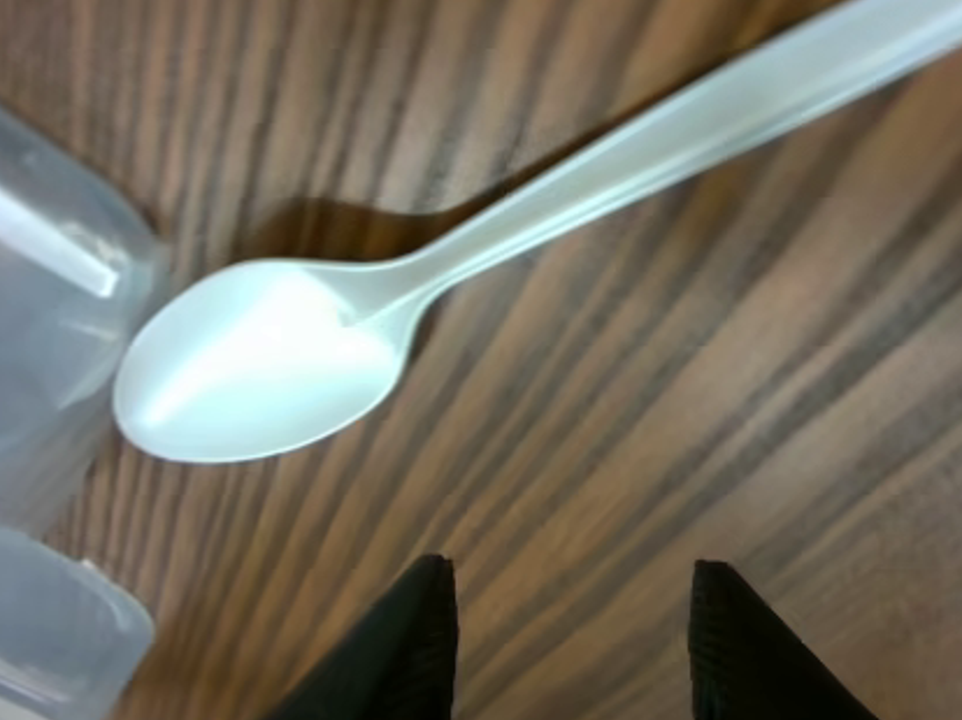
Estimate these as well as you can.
> In the image from the wrist camera, what shift lines the gripper up on the white spoon near (266, 356), in cm?
5.1 cm left and 1.3 cm up in the tool frame.
> Along the gripper's pointing direction, how far is the fingertip plane from the white spoon near (266, 356), in cm?
The white spoon near (266, 356): 3.9 cm.
